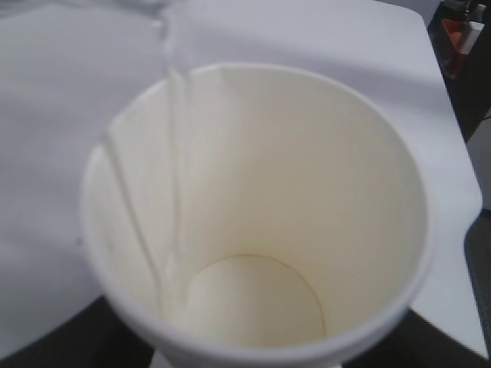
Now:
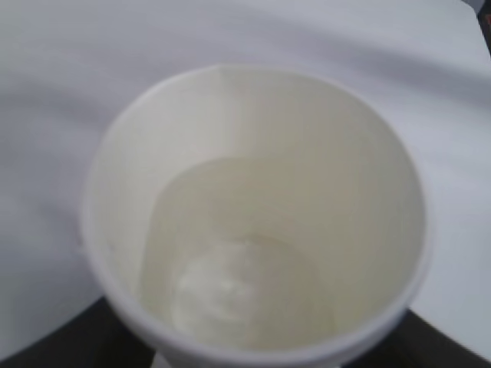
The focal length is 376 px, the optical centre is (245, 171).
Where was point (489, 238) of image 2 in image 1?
[434, 237]
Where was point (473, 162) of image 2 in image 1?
[418, 164]
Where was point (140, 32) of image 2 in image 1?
[87, 55]
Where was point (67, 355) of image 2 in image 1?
on the gripper
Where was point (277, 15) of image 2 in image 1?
[227, 32]
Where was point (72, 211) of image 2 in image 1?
[12, 245]
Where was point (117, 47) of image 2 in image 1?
[63, 71]
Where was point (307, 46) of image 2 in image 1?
[257, 60]
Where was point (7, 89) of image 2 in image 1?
out of view
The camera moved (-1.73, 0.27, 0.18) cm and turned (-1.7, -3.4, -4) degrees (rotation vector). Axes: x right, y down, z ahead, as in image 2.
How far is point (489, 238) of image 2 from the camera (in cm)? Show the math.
Match in image 1: (434, 237)
Lens distortion: small
Without the rotation = (434, 237) rotated by (1.7, 3.4, 4) degrees = (457, 242)
Shift in x = 457 - 489 = -32 px
Pixels from centre = 457 - 245 = 212 px
Depth = (focal length * move right - pixels from centre * move ahead) / shift = (376 * (-1.73) - 212 * 0.18) / (-32) = (-650.48 - 38.16) / (-32) = -688.64 / (-32) = 21.5 cm
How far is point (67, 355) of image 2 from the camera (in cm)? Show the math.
Match in image 1: it moves with the camera, so can't triangulate
Depth by eye ≈ 6.6 cm
